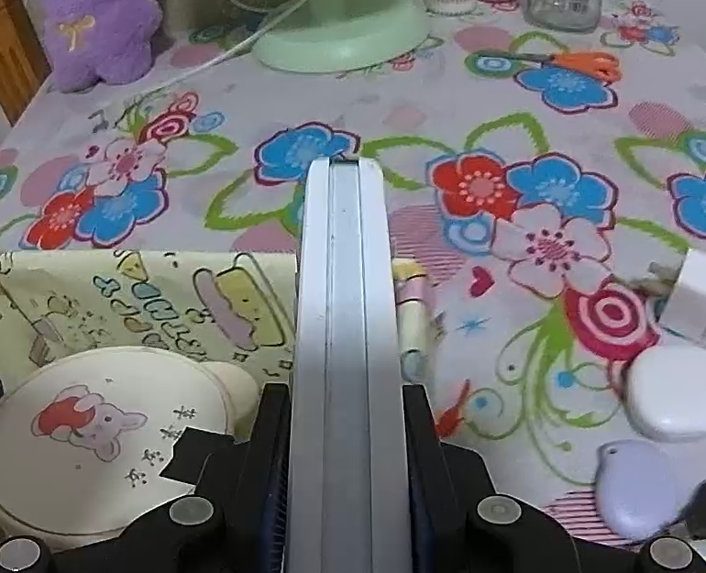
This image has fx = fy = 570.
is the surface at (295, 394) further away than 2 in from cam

Yes

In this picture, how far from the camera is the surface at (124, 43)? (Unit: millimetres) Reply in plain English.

In camera coordinates, the surface at (124, 43) has a depth of 488 mm.

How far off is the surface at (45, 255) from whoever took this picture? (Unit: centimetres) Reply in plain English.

The depth of the surface at (45, 255) is 20.3 cm.

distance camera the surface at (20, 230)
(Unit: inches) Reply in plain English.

In camera coordinates, the surface at (20, 230) has a depth of 15.0 in.

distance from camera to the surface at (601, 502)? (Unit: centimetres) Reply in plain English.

The surface at (601, 502) sits 20.5 cm from the camera.

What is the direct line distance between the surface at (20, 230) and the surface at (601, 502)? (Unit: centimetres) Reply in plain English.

The Euclidean distance from the surface at (20, 230) to the surface at (601, 502) measures 41.9 cm.

